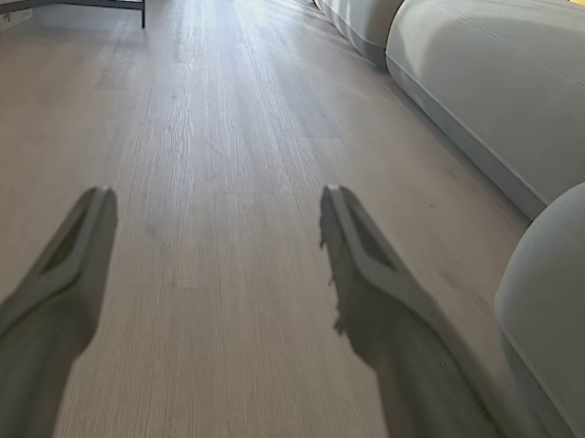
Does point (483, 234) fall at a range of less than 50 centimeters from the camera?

no

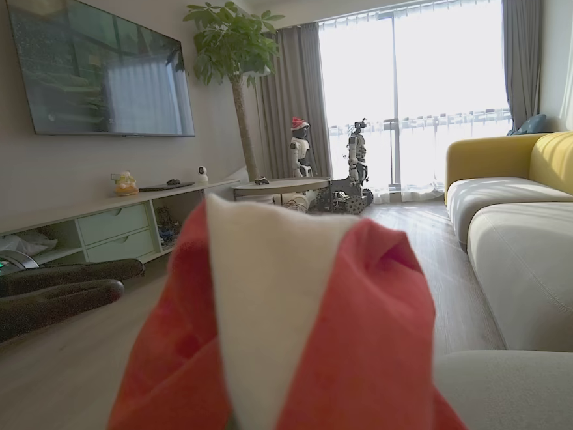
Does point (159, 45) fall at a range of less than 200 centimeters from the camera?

no

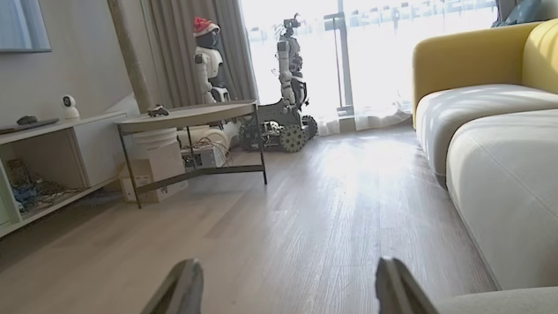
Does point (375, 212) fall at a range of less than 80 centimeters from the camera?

no

